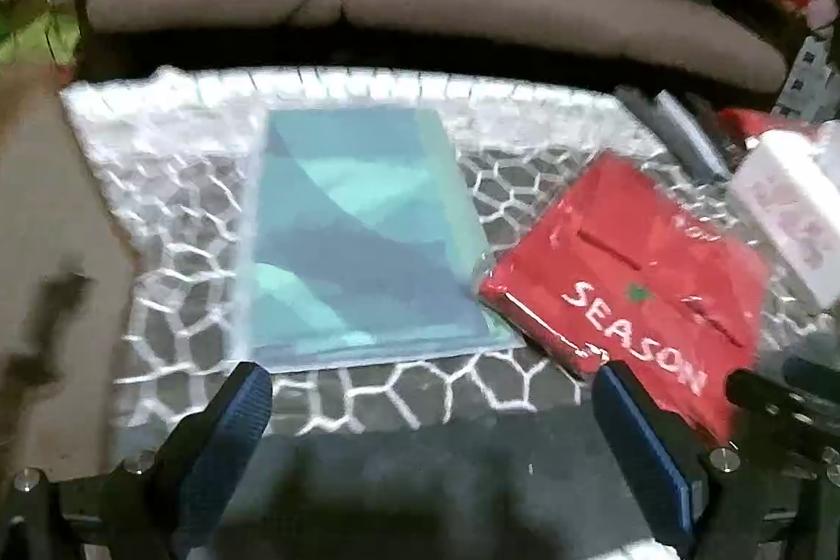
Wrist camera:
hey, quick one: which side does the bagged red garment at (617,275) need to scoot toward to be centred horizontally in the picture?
left
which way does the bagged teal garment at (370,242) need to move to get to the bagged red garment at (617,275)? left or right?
right
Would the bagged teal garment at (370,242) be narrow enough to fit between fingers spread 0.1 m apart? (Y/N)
N
